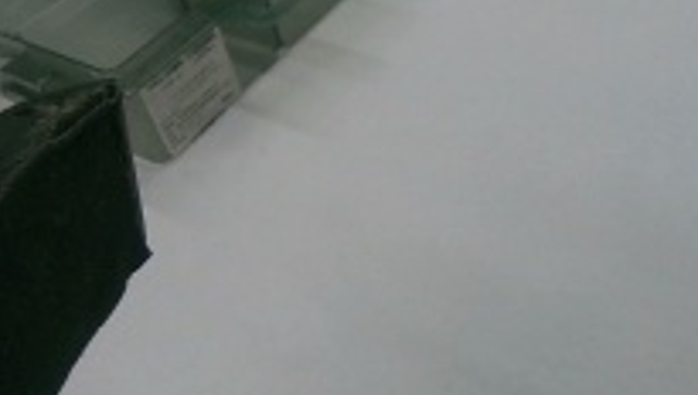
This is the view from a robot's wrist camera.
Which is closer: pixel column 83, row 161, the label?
pixel column 83, row 161

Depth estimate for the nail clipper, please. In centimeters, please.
not in this picture

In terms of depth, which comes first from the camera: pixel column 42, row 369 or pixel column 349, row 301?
pixel column 42, row 369

